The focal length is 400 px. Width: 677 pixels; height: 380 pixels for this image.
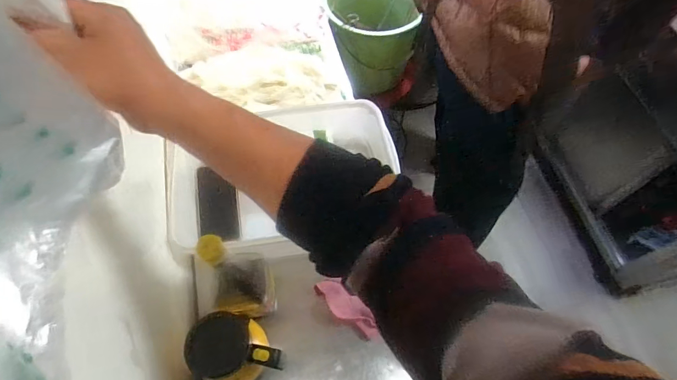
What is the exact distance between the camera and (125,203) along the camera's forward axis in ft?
2.044

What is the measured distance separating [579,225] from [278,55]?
1.342 metres

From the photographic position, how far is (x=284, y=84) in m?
0.858

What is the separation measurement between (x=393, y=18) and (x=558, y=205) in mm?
990

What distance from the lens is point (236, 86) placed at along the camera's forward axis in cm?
85.9

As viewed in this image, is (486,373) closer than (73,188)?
Yes

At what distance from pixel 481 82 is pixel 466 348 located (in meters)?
0.686

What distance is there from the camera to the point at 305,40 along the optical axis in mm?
947

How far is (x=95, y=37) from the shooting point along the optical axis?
0.294 metres

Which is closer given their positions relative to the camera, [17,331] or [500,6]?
[17,331]

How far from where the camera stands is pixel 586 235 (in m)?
1.545

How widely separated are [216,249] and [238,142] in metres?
0.212

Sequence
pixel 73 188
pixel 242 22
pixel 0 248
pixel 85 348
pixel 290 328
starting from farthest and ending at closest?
pixel 242 22, pixel 290 328, pixel 85 348, pixel 73 188, pixel 0 248

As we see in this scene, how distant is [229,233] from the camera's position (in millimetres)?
861

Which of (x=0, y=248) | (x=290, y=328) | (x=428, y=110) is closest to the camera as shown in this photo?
(x=0, y=248)

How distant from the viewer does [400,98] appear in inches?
59.48

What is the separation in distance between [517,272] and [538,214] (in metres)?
0.255

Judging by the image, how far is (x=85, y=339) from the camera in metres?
0.373

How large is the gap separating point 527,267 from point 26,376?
1677 millimetres

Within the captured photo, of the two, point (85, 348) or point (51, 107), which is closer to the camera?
point (51, 107)

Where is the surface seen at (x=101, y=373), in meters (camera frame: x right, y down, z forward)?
(-0.230, 0.179, 0.386)

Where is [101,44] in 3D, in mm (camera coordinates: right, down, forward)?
(-175, -108, 293)

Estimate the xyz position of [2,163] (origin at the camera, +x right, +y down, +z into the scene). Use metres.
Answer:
(-0.203, -0.016, 0.239)
